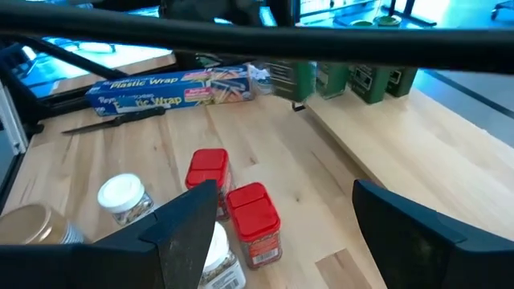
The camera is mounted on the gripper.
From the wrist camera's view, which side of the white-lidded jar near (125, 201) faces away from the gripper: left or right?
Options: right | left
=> left
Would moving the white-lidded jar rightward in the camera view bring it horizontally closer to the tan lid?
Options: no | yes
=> no
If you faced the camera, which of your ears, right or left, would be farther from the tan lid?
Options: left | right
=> left
